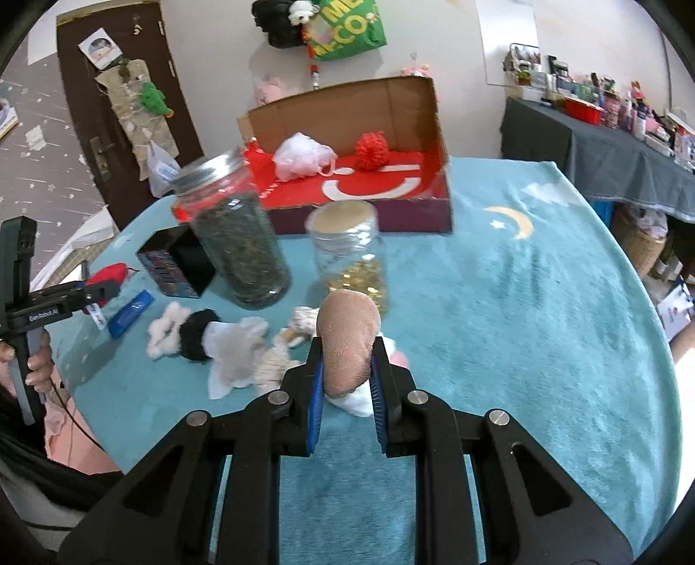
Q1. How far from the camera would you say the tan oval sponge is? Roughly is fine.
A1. 11cm

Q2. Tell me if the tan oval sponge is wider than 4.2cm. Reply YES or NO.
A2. NO

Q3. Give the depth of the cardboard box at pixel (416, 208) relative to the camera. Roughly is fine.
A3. 23cm

